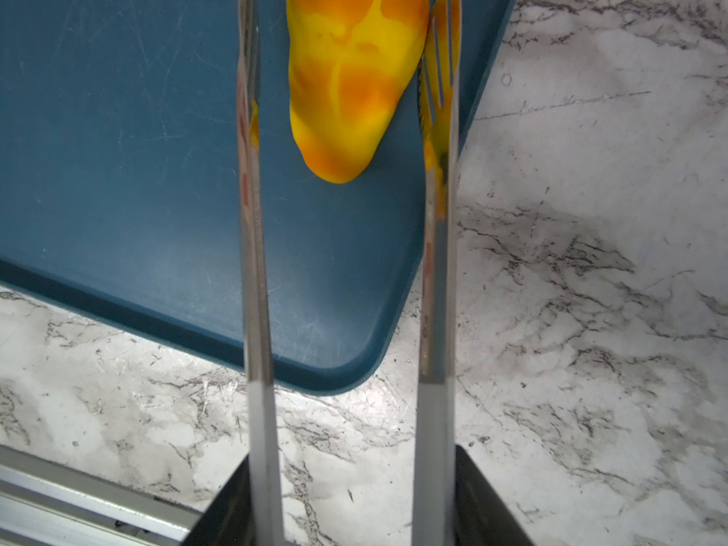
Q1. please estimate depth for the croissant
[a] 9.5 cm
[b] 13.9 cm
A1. [b]

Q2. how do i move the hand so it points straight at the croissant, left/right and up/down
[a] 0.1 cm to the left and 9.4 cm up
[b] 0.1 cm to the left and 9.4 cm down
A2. [a]

